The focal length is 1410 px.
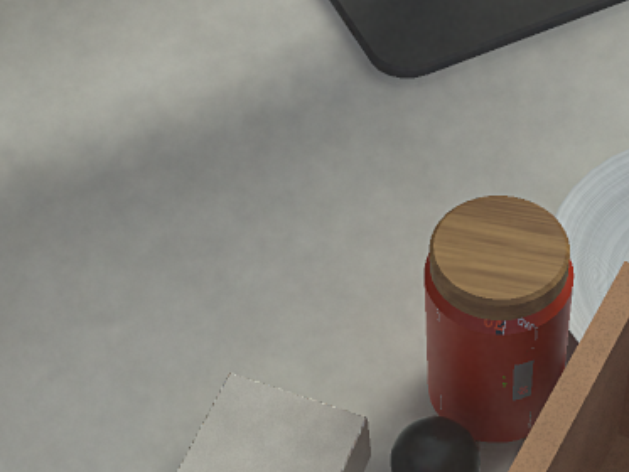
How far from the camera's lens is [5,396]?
74.2cm

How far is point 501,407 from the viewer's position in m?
0.669

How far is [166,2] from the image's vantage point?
3.035 ft

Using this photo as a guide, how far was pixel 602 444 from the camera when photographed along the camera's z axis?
663 mm

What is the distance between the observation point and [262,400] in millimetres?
684
